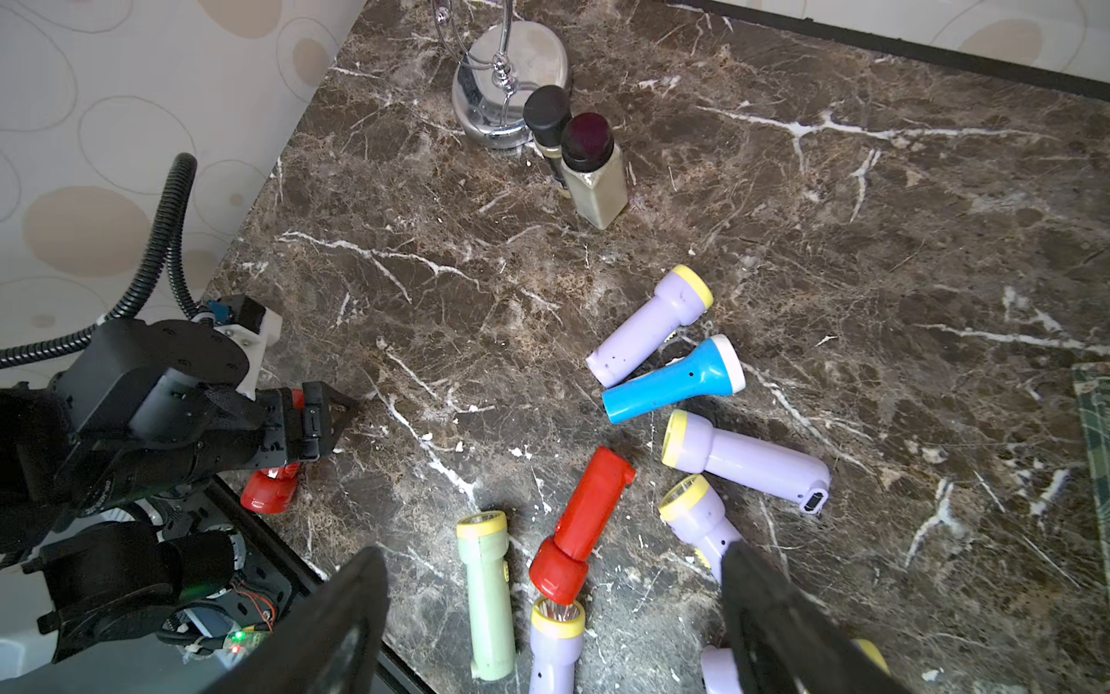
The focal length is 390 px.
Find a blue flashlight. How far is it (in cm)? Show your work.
Location: (711, 372)
Endpoints: (610, 421), (738, 357)
Apparent size = sqrt((738 - 610)^2 + (421 - 357)^2) = 143 px
True size: about 11.4 cm
Distance = focal length * true size / apparent size = 390 * 11.4 / 143 = 31.1 cm
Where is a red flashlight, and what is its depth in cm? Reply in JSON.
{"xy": [561, 569], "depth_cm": 31.8}
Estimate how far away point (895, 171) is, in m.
0.349
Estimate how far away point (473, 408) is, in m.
0.406
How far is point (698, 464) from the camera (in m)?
0.310
